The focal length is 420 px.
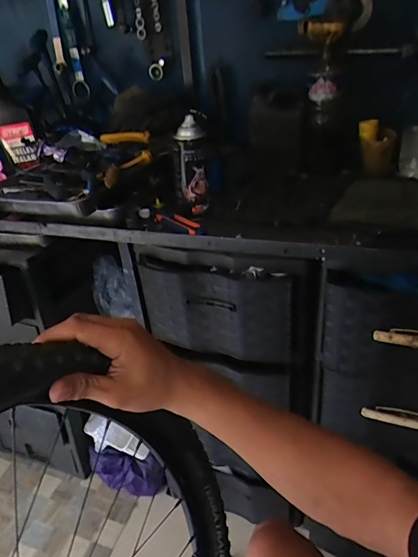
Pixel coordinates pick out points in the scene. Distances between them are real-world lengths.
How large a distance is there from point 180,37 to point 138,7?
11.0 centimetres

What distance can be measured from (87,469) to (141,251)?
0.841 m

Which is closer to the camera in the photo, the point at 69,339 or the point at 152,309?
the point at 69,339

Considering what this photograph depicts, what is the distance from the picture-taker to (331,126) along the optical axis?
0.885m

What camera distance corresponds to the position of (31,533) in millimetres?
1208

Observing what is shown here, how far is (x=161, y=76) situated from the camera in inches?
38.45

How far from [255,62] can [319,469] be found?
2.672 feet

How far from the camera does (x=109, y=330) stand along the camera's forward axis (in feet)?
1.211

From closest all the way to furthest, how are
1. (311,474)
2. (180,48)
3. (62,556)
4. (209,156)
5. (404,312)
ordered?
(311,474) → (404,312) → (209,156) → (180,48) → (62,556)

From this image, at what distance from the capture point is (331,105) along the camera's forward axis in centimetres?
84.9

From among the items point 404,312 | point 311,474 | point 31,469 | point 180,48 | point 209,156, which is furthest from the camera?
point 31,469

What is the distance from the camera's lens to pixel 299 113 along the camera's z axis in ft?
2.905

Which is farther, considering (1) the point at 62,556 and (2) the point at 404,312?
(1) the point at 62,556

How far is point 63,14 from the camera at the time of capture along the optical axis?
99.9 cm

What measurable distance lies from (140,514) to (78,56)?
1.263 meters

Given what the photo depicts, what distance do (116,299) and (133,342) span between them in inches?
33.04

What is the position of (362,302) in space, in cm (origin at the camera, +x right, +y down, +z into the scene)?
(23.5, 3.8, 65.1)

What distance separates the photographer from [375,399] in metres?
0.777

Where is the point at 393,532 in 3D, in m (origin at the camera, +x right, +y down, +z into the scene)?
(0.161, 0.222, 0.374)

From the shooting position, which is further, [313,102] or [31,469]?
[31,469]

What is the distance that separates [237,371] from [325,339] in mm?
186

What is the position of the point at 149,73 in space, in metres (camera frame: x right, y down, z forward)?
(-0.141, -0.489, 0.992)

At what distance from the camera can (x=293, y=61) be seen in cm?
85.5
